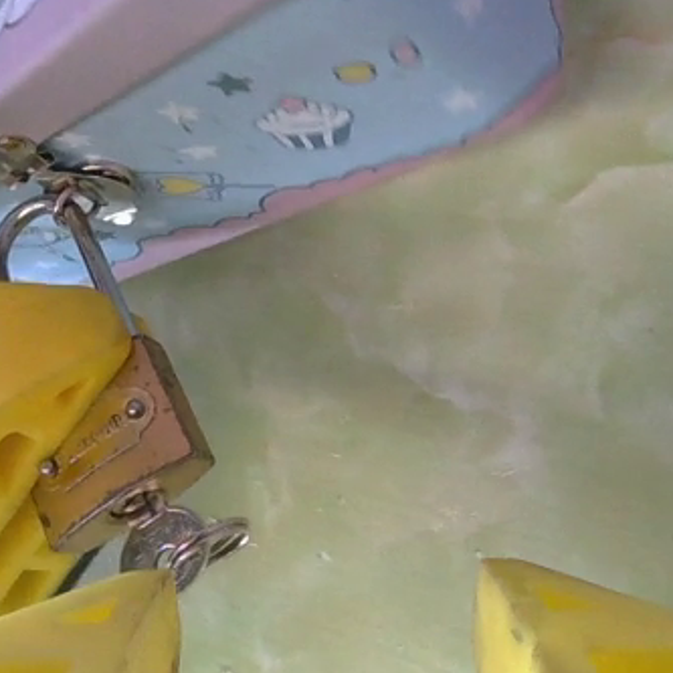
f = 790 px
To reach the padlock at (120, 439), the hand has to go left.
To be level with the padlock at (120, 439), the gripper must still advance 3.8 cm.
